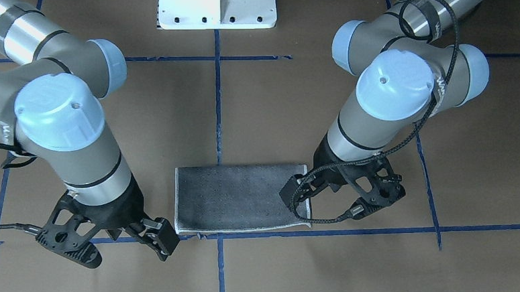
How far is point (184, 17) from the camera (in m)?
1.019
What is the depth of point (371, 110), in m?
0.536
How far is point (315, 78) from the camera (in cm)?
98.9
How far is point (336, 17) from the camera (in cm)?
106.4
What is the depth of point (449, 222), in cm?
86.5
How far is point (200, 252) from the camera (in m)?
0.819
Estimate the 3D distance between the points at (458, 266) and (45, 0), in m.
1.023
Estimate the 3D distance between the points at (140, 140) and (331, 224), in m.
0.403
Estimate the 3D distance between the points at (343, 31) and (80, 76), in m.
0.381
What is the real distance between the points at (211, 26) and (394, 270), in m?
0.639
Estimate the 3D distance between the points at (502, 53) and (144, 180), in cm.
82.8
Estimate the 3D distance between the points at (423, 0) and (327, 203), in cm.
38.1
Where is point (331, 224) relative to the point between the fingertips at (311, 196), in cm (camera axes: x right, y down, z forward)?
4.5, 5.4, 5.9
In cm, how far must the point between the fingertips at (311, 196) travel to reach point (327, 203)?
9.4
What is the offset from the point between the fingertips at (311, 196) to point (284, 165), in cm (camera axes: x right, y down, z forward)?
-3.9, -5.6, 9.0
